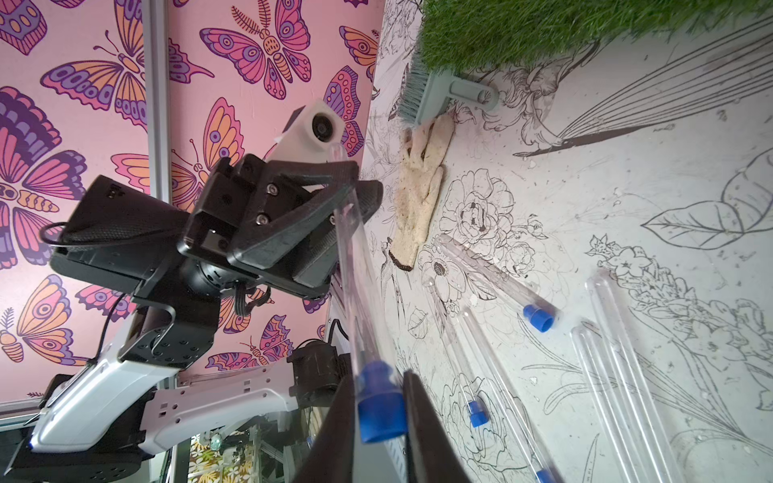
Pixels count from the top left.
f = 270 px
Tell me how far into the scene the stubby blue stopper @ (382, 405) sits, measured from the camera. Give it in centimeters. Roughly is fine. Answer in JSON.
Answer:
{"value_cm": 8}
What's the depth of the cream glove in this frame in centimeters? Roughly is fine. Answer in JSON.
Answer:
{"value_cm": 37}
